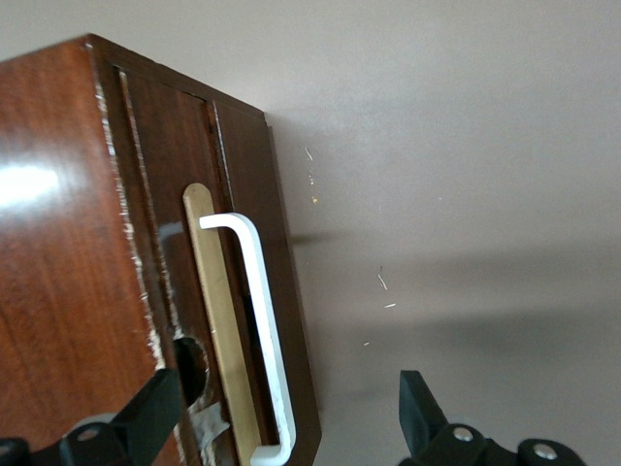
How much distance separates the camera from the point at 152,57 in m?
0.384

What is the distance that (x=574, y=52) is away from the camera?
0.298 metres

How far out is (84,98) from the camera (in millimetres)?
170

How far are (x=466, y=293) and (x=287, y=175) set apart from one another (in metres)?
0.203

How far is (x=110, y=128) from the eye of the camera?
171mm

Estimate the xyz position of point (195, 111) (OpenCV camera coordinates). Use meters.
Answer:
(-0.076, -0.081, 0.240)

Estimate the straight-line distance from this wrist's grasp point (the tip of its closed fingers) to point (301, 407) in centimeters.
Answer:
20.6

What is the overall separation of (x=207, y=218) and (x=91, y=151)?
6.9 cm

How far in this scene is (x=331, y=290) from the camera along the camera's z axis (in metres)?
0.377

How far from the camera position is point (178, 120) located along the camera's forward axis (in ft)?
0.718

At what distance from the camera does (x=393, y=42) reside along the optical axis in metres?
0.329

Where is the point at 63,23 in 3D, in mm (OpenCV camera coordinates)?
(-270, -231, 404)

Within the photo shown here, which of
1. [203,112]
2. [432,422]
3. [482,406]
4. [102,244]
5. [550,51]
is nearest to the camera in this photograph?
[432,422]

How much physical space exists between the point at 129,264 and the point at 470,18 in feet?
1.057

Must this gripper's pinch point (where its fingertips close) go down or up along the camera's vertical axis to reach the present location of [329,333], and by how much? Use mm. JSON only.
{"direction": "down", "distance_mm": 36}

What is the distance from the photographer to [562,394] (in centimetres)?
33.9

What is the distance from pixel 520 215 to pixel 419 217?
8.5cm

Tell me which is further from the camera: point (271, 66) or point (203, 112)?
point (271, 66)

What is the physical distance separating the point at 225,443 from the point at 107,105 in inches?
7.54

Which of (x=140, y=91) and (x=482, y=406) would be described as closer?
(x=140, y=91)

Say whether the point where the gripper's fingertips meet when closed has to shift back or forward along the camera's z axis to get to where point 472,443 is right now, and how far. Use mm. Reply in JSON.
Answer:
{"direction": "back", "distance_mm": 65}

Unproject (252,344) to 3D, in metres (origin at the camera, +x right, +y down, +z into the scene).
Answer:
(-0.042, 0.075, 0.263)

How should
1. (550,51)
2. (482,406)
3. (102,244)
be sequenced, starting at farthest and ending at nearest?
(482,406), (550,51), (102,244)

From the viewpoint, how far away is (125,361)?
0.187 meters

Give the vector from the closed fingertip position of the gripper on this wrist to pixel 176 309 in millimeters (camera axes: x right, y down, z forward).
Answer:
(-61, -25, 31)

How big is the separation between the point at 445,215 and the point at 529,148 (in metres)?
0.087

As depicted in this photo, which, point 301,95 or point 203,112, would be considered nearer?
point 203,112
